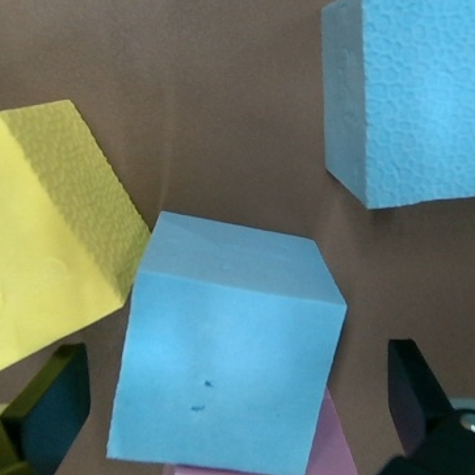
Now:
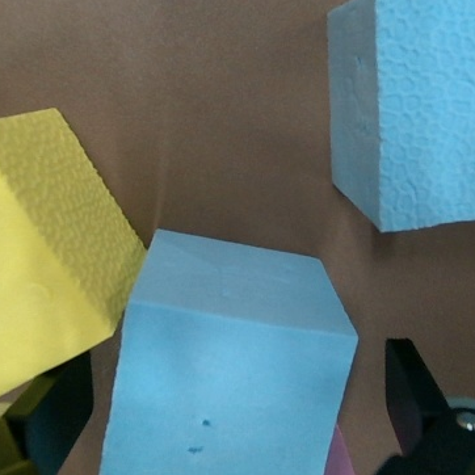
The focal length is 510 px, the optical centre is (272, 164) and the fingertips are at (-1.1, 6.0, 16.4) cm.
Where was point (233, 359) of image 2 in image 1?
[232, 325]
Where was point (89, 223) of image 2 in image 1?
[101, 206]
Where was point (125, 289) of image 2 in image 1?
[133, 267]
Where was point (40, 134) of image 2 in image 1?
[56, 123]
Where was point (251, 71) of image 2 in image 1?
[250, 63]
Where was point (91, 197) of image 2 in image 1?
[101, 182]
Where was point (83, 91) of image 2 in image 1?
[93, 81]
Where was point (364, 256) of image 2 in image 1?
[355, 237]
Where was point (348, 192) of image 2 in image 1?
[339, 175]
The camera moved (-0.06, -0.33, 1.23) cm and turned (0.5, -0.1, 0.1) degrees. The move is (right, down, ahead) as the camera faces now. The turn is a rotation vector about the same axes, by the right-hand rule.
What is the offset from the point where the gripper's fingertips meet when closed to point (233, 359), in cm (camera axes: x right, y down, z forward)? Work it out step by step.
Match in image 1: (232, 325)
Lens distortion: small
With the camera's turn undone = (232, 325) rotated by (-0.5, 0.1, -0.1) degrees = (233, 330)
Shift in y = 330 - 359 = -29 px
Pixels from centre = 330 - 164 = 166 px
Depth = (focal length · move down - pixels from centre · move ahead) / shift = (510 · (-0.33) - 166 · 1.23) / (-29) = (-168.3 - 204.18) / (-29) = -372.48 / (-29) = 12.8 cm
Right of the camera = (x - centre x) · depth / focal length = (233 - 272) · 12.8 / 510 = -1.0 cm
Down from the camera = (y - centre y) · depth / focal length = (359 - 164) · 12.8 / 510 = 4.9 cm
From the fingertips = (right, down, depth) - fingertips = (-1.0, 4.9, 12.8) - (-1.1, 6.0, 16.4) = (0.1, -1.1, -3.6) cm
Would the fingertips close on that exact spot? maybe
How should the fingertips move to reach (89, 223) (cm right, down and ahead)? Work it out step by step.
Match in image 1: (101, 206)
Lens distortion: small
With the camera's turn undone = (101, 206) rotated by (-0.5, 0.1, -0.1) degrees = (102, 211)
Shift in x = 102 - 89 = 13 px
Pixels from centre = 102 - 272 = -170 px
Depth = (focal length · move right - pixels from centre · move ahead) / shift = (510 · (-0.06) - (-170) · 1.23) / 13 = (-30.6 - (-209.1)) / 13 = 178.5 / 13 = 13.7 cm
Right of the camera = (x - centre x) · depth / focal length = (89 - 272) · 13.7 / 510 = -4.9 cm
Down from the camera = (y - centre y) · depth / focal length = (223 - 164) · 13.7 / 510 = 1.6 cm
From the fingertips = (right, down, depth) - fingertips = (-4.9, 1.6, 13.7) - (-1.1, 6.0, 16.4) = (-3.8, -4.4, -2.7) cm
Would the fingertips close on that exact spot? no
